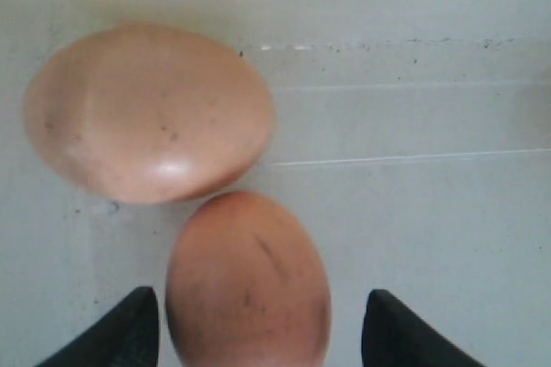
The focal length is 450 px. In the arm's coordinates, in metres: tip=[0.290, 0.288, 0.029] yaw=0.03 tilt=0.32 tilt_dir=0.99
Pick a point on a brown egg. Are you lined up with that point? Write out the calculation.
Brown egg: pixel (248, 296)
Where the gripper would land: (263, 319)
Offset right in the image ≈ -0.007 m
Offset up in the image ≈ 0.010 m
Image right, in the arm's axes = (cos(yaw), sin(yaw)) = (cos(0.03), sin(0.03)) = (1.000, 0.030)
Image up, in the arm's axes = (-sin(yaw), cos(yaw)) = (-0.030, 1.000)
Move = offset right · image right + offset up · image up = -0.007 · (1.000, 0.030) + 0.010 · (-0.030, 1.000) = (-0.007, 0.010) m
Target = tip + move = (0.290, 0.288) + (-0.007, 0.010) = (0.283, 0.298) m
Length of the move = √((-0.007)² + 0.010²) = 0.012 m
Lined up (within 0.02 m)? 0.012 < 0.02, so yes
